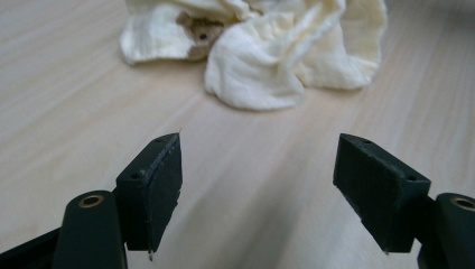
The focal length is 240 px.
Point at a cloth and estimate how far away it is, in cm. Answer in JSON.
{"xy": [283, 46], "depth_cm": 16.5}
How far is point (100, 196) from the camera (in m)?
0.06
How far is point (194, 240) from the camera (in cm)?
11.5
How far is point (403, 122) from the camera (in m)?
0.16
